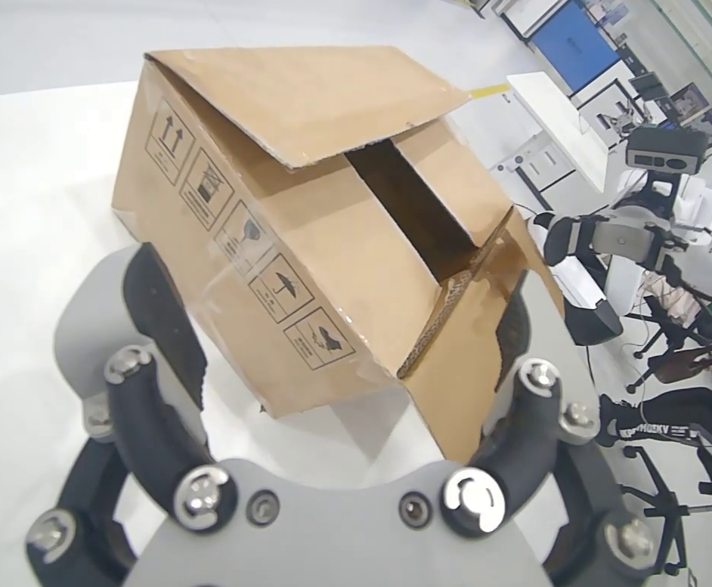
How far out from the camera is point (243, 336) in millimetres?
283

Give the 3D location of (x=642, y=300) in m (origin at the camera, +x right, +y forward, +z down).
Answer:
(1.626, 2.082, 0.043)

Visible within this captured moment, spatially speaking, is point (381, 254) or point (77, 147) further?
point (77, 147)

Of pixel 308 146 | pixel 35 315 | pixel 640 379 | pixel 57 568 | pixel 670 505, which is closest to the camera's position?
pixel 57 568

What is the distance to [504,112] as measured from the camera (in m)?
3.354

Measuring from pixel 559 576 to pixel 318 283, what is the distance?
0.535ft

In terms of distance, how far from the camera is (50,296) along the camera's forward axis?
0.251 metres

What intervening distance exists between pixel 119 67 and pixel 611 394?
2.964 m

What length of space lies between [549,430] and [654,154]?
419mm

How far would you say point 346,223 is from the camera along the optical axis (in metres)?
0.238

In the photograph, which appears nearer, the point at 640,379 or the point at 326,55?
the point at 326,55

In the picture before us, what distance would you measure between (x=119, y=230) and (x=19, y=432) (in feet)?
0.541

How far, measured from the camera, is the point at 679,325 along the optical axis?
2.149 meters

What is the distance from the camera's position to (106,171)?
30.7 centimetres

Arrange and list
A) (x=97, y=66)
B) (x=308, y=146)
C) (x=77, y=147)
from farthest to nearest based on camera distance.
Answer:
(x=97, y=66) → (x=77, y=147) → (x=308, y=146)

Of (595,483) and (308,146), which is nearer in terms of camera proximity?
(595,483)

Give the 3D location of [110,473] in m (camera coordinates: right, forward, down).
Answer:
(-0.053, 0.078, 0.039)

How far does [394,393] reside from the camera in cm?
42.1

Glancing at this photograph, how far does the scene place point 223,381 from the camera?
31.0 centimetres

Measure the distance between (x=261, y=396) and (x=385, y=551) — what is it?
0.275 metres

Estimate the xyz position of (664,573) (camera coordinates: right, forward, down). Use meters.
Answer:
(1.597, 1.884, 1.468)

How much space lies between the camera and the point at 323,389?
0.847 ft

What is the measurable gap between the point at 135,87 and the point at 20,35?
113.2 centimetres
